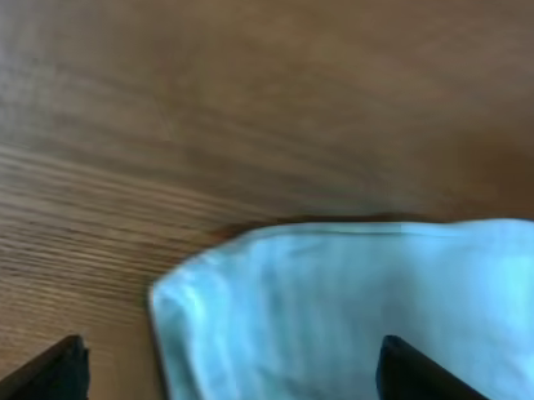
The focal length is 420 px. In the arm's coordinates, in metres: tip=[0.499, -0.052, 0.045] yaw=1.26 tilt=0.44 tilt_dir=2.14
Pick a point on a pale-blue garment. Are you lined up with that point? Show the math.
Pale-blue garment: pixel (512, 298)
Going straight down, the gripper lands at: (190, 285)
Offset right in the image ≈ 0.152 m
Offset up in the image ≈ -0.019 m
Image right, in the arm's axes = (cos(yaw), sin(yaw)) = (cos(1.26), sin(1.26)) = (0.306, 0.952)
Image up, in the arm's axes = (-sin(yaw), cos(yaw)) = (-0.952, 0.306)
Move = offset right × image right + offset up × image up = 0.152 × (0.306, 0.952) + (-0.019) × (-0.952, 0.306) = (0.065, 0.139) m
New position = tip + move = (0.499, -0.052) + (0.065, 0.139) = (0.564, 0.087) m
Length of the move = √(0.065² + 0.139²) = 0.153 m
Lined up (within 0.02 m)? 0.153 ≥ 0.02, so no
